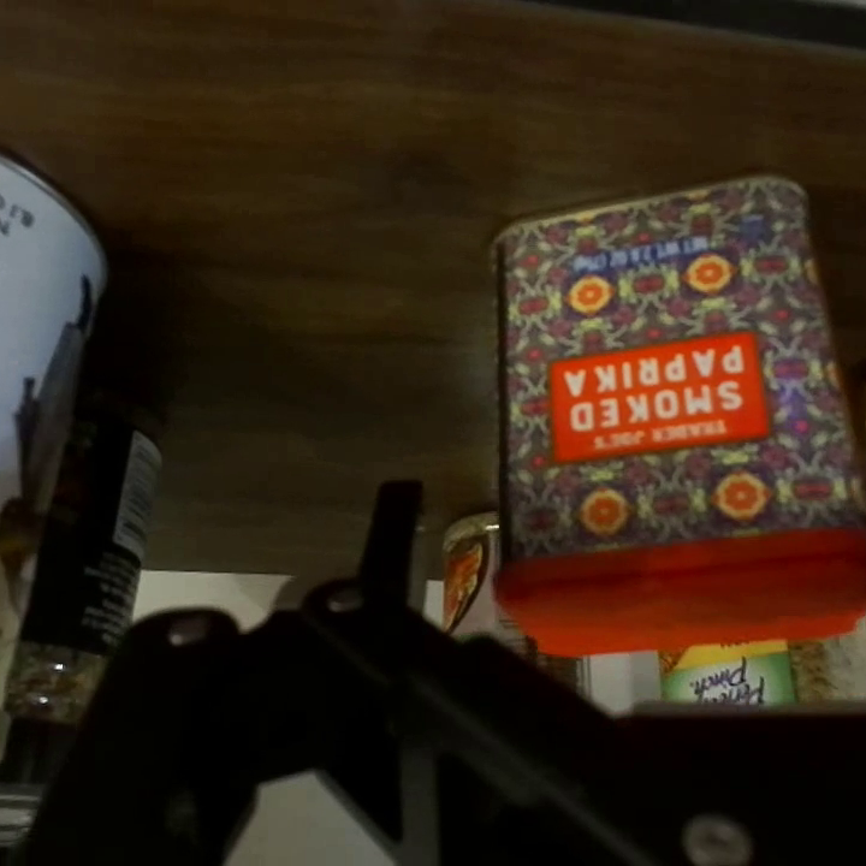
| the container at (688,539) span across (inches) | 2.3 |
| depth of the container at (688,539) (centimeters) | 13.9 |
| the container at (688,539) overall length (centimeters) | 8.3 |
